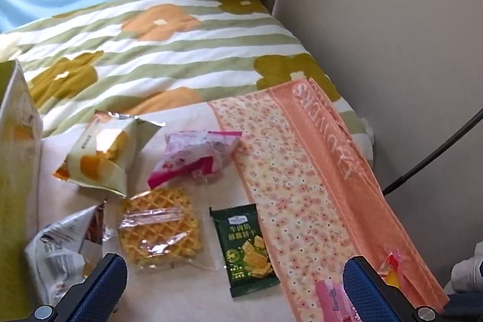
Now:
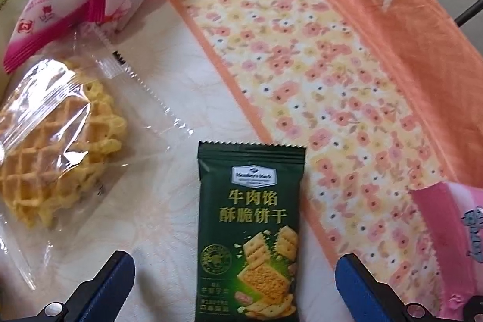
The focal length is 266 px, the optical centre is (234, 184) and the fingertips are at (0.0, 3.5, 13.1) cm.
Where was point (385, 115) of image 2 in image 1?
[331, 238]
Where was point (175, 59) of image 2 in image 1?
[232, 196]
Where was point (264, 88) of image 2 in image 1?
[272, 219]
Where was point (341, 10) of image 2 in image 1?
[321, 175]
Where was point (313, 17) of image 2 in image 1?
[304, 181]
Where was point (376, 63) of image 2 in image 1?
[333, 209]
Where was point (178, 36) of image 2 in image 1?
[235, 184]
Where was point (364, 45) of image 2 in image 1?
[329, 199]
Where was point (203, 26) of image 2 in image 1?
[247, 179]
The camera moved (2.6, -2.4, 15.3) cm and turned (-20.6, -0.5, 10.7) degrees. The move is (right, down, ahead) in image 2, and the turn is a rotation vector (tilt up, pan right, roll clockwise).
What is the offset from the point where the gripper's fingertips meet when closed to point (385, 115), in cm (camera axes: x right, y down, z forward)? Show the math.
In image 1: (331, 238)
Lens distortion: too large to triangulate
Depth ≈ 13.6 cm
Right of the camera ≈ 8.9 cm
Down from the camera ≈ -4.1 cm
From the fingertips = (right, down, depth) - fingertips = (8.9, -4.1, 13.6) - (0.0, 3.5, 13.1) = (8.9, -7.6, 0.5) cm
Between the fingers? no
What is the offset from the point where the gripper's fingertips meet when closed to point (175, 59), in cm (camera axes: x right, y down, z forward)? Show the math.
In image 1: (232, 196)
Lens distortion: too large to triangulate
Depth ≈ 13.8 cm
Right of the camera ≈ -3.4 cm
Down from the camera ≈ -7.2 cm
From the fingertips = (right, down, depth) - fingertips = (-3.4, -7.2, 13.8) - (0.0, 3.5, 13.1) = (-3.4, -10.7, 0.7) cm
Between the fingers? no
